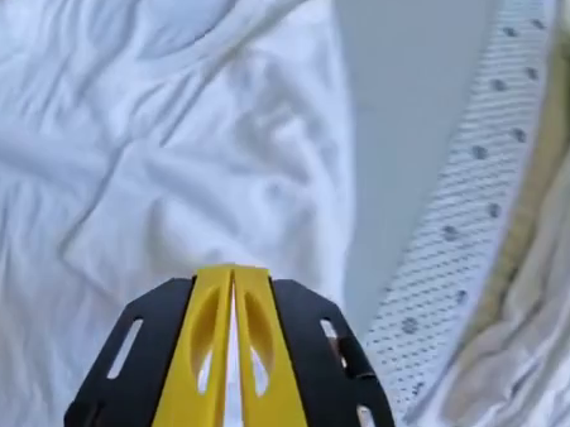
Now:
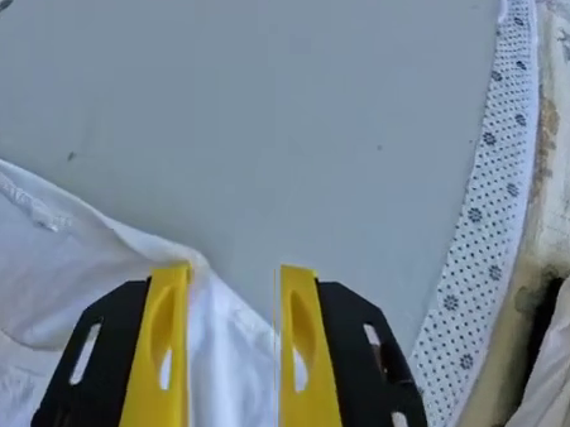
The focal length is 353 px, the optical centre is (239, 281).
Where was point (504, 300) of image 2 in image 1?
[547, 43]
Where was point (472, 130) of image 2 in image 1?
out of view
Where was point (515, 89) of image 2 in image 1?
out of view
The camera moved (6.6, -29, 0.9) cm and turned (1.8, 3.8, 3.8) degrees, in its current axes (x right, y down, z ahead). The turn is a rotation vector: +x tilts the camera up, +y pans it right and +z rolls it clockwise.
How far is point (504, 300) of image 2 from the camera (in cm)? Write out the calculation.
Match in image 1: (547, 43)
Lens distortion: too large to triangulate
Estimated depth ~ 26.5 cm
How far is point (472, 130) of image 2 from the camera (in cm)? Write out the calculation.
Match in image 1: out of view, so can't triangulate
Estimated depth ~ 27.2 cm
